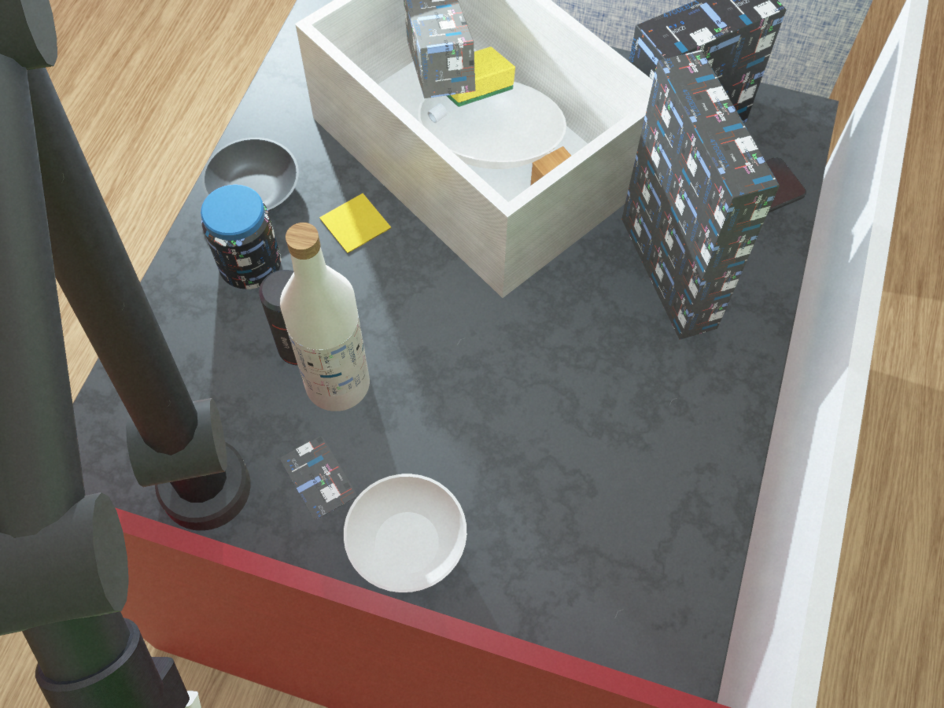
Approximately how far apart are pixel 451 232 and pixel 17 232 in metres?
0.71

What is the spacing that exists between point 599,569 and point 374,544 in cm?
24.5

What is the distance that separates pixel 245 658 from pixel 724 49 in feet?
3.43

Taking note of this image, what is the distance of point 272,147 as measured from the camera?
135.8cm

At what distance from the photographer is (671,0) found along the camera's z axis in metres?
1.57

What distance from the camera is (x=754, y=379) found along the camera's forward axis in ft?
4.03

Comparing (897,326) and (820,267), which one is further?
(897,326)

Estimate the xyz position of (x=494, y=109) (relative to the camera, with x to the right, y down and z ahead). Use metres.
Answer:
(0.030, -0.330, 1.406)

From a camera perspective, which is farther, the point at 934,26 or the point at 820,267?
the point at 934,26

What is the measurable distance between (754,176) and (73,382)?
4.607 feet

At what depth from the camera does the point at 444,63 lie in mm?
1269

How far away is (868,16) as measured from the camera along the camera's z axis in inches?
94.73

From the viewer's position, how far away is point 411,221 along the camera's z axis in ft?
4.37

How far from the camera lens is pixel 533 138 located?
1.37 m

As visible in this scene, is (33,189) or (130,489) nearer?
(33,189)

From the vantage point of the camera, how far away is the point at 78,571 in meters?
0.62

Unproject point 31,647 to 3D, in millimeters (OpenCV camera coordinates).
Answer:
(-276, 184, 653)
